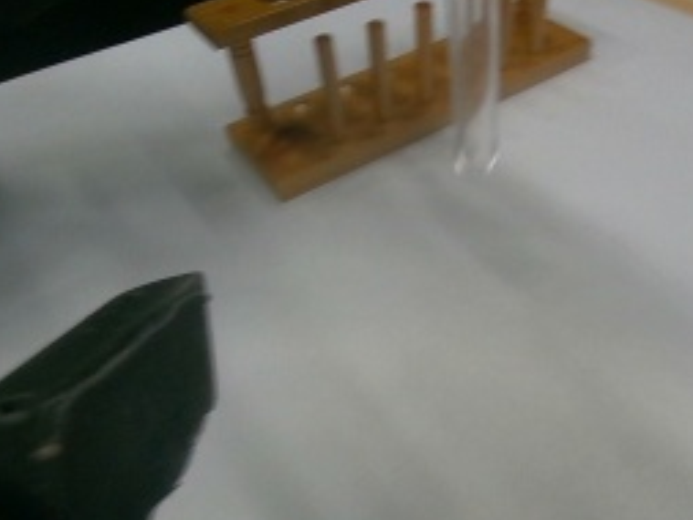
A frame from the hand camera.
Input: Need the closer of the spot at [124, 61] and the spot at [549, 485] to the camera.
Output: spot at [549, 485]
Input: How much distance separates the camera from the wooden rack near [382, 67]? Report lengths in millimetres.
Output: 321
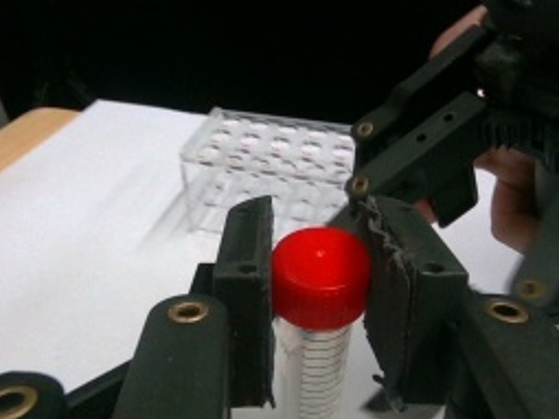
Input: Need the closer of the spot at [23, 244] and the spot at [84, 172] to the camera.
Output: spot at [23, 244]
Input: How much distance separates the camera from the spot at [294, 95]? Report lengths in millimetres.
Output: 1022
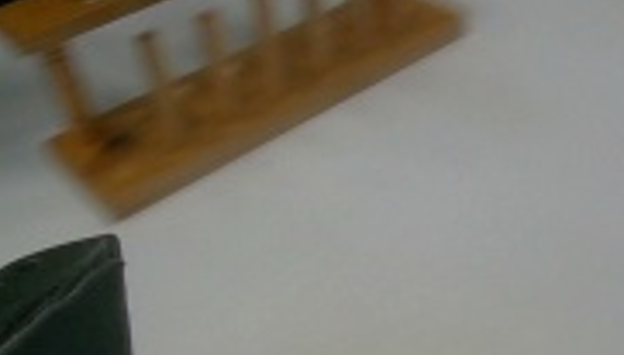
Input: Need the closer of the spot at [491, 18] and the spot at [611, 108] to the camera.
Output: spot at [611, 108]
Input: How much distance separates the camera from the spot at [346, 336]? Report lengths in millimetres.
Output: 289
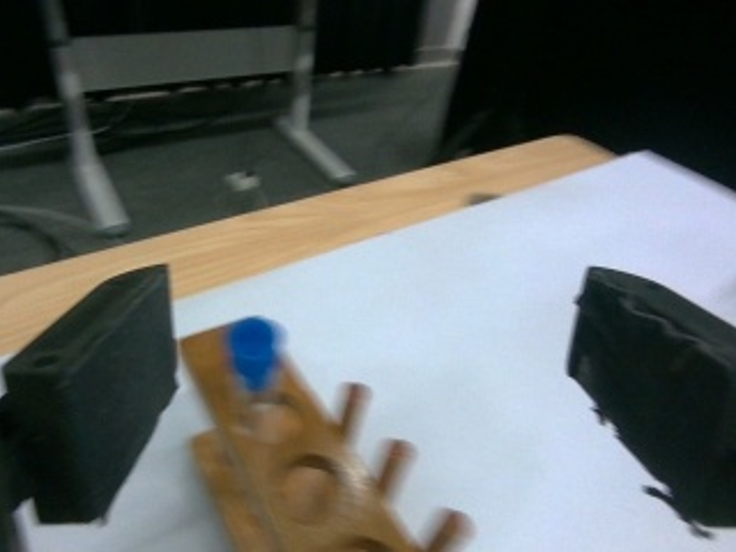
Input: Need the closer of the spot at [318, 463] and the spot at [461, 155] to the camera.
Output: spot at [318, 463]
Input: How much distance separates the camera from the blue-capped tube near [254, 355]? Report lengths in millimetres.
Output: 144
